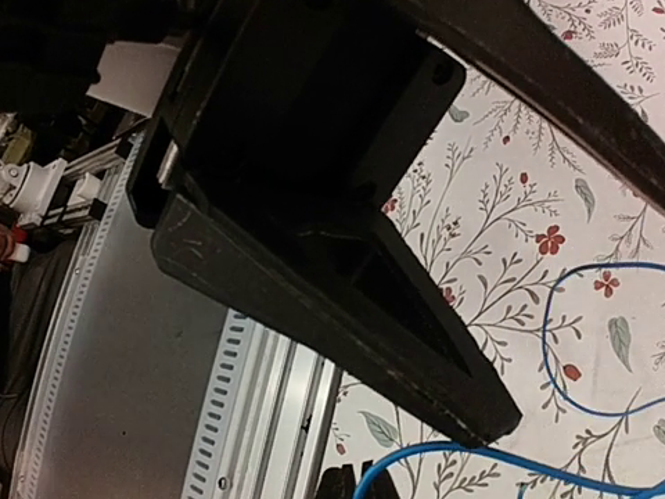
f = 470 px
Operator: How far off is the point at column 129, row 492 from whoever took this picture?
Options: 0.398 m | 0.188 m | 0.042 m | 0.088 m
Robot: 0.398 m
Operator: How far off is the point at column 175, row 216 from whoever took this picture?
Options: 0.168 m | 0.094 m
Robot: 0.094 m
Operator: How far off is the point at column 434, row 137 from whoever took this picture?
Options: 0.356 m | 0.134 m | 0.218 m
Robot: 0.356 m
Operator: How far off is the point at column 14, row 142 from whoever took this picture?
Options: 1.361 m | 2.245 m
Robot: 2.245 m
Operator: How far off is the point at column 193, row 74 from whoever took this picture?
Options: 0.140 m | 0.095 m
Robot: 0.095 m
